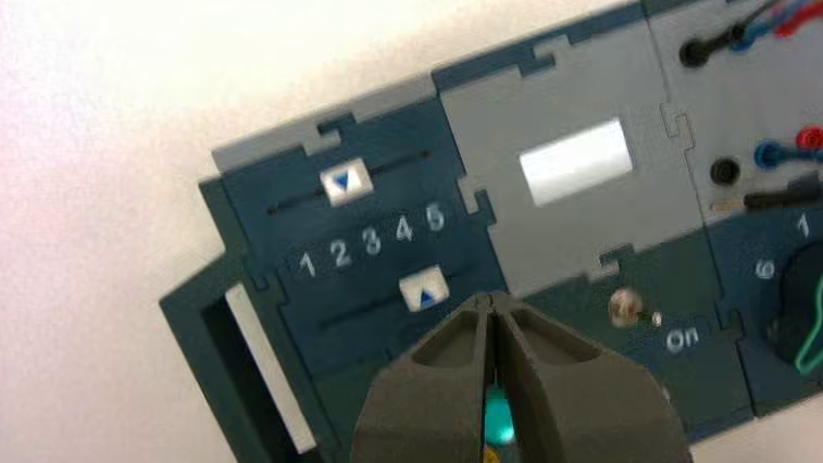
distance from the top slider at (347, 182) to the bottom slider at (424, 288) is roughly 0.055m
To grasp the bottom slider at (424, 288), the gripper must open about 0.020m.
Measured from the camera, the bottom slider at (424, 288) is 0.201m away.
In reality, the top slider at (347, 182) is 0.019m wide.
